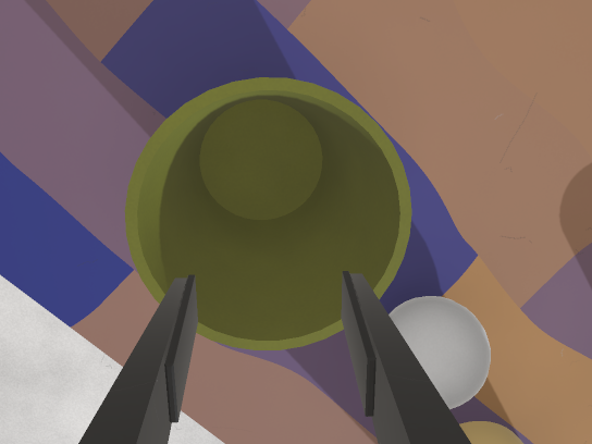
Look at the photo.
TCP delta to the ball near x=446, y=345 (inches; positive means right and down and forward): 2, 2, 3
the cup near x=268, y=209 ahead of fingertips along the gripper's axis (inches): 4
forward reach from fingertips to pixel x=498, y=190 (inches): 4
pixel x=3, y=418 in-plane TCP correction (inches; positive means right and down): -4, 4
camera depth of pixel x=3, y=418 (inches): 10
